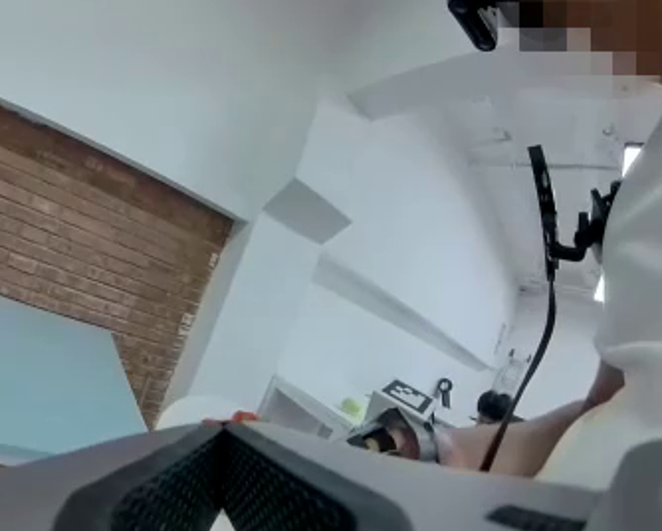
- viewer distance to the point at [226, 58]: 1.08m
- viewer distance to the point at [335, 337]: 1.88m
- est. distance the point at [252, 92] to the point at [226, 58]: 0.18m
